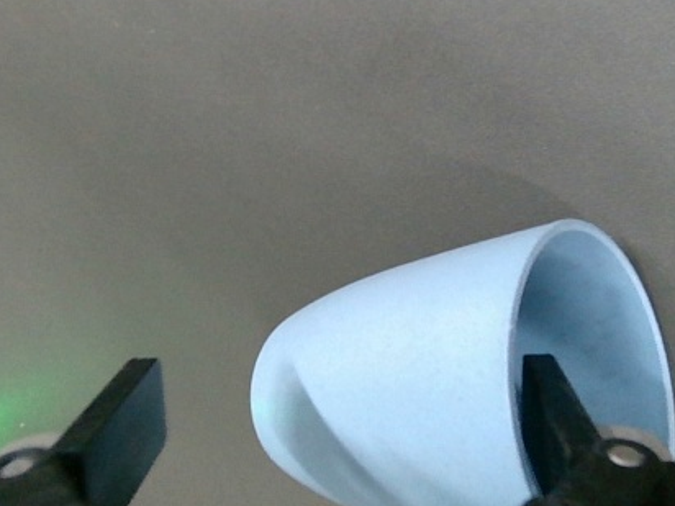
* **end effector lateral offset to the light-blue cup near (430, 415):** 2 cm to the right
